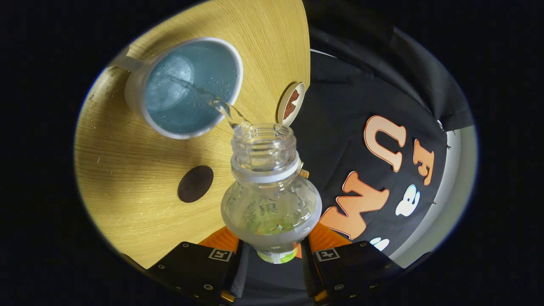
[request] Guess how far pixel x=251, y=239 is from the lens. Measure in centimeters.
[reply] roughly 7.5 cm
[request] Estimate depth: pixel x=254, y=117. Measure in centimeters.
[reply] roughly 38.3 cm
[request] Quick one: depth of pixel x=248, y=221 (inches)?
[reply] roughly 3.0 in
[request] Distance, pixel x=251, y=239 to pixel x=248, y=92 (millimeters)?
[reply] roughly 329 mm
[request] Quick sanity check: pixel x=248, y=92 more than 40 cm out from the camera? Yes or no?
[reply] no
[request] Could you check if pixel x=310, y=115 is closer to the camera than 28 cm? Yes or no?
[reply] no
